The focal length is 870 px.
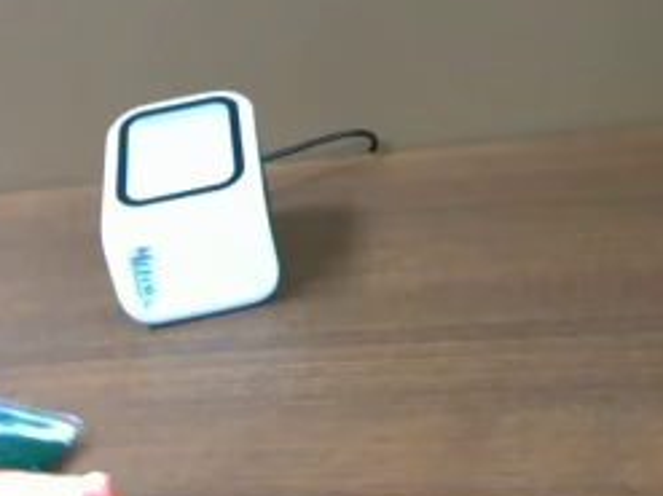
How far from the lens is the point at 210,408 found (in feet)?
1.366

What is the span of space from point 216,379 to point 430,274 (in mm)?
129

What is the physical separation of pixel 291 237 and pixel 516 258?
14.7cm

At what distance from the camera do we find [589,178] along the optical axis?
538mm

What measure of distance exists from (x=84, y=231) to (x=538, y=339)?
34.2 centimetres

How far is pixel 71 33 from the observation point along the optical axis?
24.70 inches

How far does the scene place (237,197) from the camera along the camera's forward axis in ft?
1.545

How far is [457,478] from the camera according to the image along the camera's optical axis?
0.346 m

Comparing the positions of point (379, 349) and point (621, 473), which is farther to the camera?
point (379, 349)

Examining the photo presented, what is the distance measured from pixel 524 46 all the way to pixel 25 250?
0.366 meters

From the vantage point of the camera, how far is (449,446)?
14.24 inches

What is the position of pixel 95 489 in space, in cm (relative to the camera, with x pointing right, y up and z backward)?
(-5.7, -5.9, -22.2)

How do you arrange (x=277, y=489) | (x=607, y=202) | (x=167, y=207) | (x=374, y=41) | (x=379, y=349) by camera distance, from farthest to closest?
(x=374, y=41) → (x=607, y=202) → (x=167, y=207) → (x=379, y=349) → (x=277, y=489)

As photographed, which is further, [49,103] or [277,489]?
[49,103]

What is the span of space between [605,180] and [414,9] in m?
0.172

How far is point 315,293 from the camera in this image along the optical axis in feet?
1.593

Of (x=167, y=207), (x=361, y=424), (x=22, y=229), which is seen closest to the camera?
(x=361, y=424)

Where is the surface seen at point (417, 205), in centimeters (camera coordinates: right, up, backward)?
(5.6, 2.8, -55.1)

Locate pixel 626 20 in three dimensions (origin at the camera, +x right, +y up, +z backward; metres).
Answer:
(0.196, 0.151, -0.556)

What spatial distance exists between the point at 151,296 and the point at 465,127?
10.29 inches

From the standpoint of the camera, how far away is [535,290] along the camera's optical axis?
44.5cm

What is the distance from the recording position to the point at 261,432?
394 millimetres

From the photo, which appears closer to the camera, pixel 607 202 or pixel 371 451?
pixel 371 451
